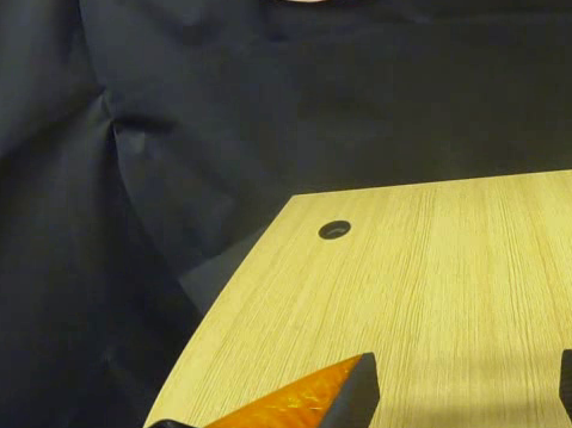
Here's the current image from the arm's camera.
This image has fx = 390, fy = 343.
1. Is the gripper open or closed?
It's open.
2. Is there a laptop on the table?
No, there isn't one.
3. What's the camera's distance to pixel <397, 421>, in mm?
246 mm
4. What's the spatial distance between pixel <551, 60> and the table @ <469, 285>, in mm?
345 mm
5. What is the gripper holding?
Nothing visible.
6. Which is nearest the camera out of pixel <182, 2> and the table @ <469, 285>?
The table @ <469, 285>
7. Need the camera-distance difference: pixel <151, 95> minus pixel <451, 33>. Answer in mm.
195 mm
